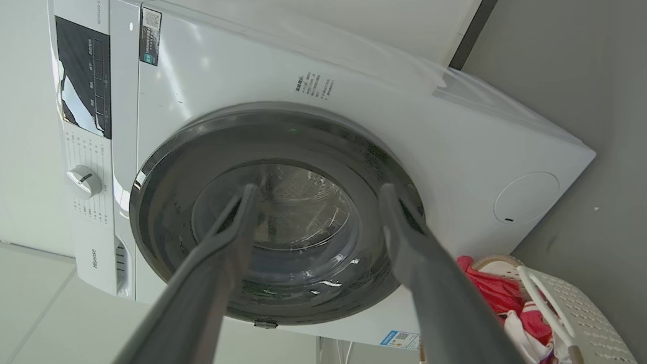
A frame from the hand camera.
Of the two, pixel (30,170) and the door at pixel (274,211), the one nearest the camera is the door at pixel (274,211).
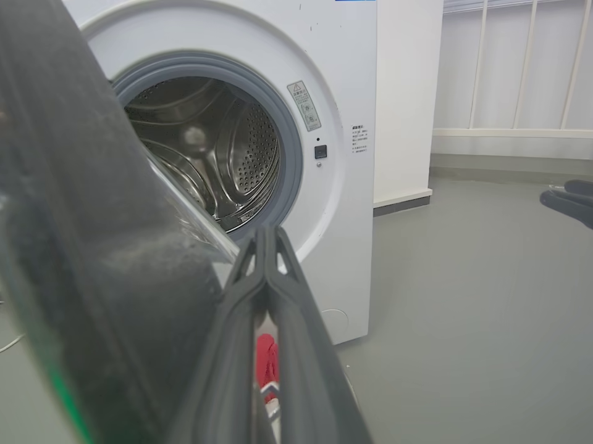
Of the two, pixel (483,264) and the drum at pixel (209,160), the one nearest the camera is the drum at pixel (209,160).
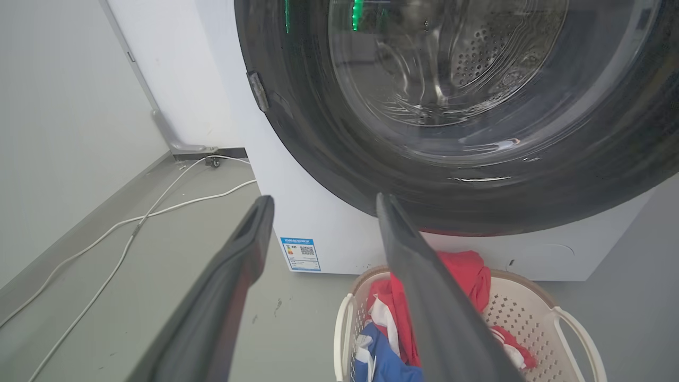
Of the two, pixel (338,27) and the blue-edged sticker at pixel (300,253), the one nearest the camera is pixel (338,27).
